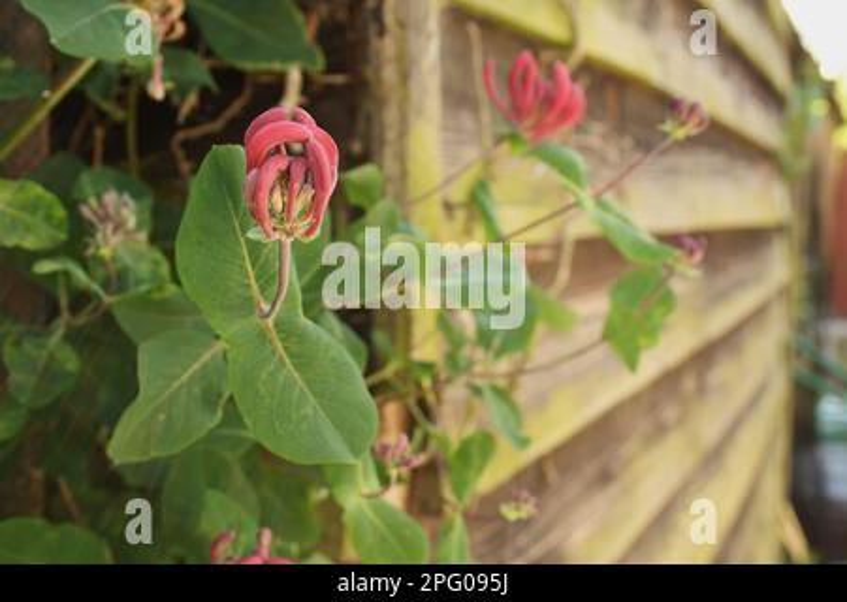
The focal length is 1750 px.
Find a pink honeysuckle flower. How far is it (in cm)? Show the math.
Location: (288, 174)
Endpoints: (287, 110), (292, 237)
Apparent size = sqrt((292 - 287)^2 + (237 - 110)^2) = 127 px
True size ≈ 3.6 cm
Distance from the camera = focal length * true size / apparent size = 1750 * 3.6 / 127 = 49.6 cm
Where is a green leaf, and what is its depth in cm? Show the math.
Location: (260, 350)
Endpoints: (196, 177), (335, 459)
Apparent size = sqrt((335 - 196)^2 + (459 - 177)^2) = 314 px
True size ≈ 9.5 cm
Distance from the camera = focal length * true size / apparent size = 1750 * 9.5 / 314 = 52.9 cm
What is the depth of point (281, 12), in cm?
66.1
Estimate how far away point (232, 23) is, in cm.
66.1
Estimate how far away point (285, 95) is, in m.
0.694
